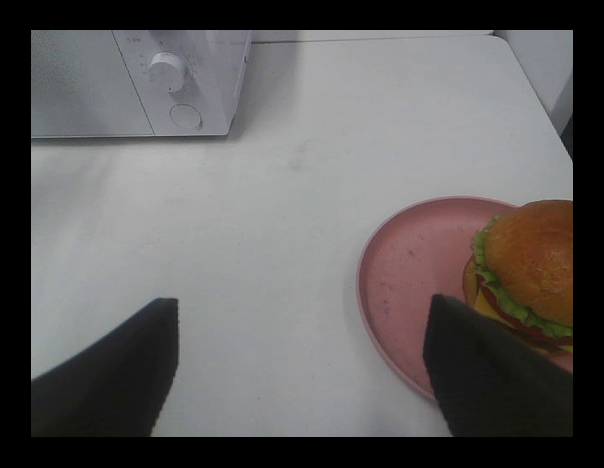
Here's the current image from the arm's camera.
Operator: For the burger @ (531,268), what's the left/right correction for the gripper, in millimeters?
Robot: Something like 146mm to the right.
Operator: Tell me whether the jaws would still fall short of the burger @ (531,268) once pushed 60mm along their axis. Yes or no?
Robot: Yes
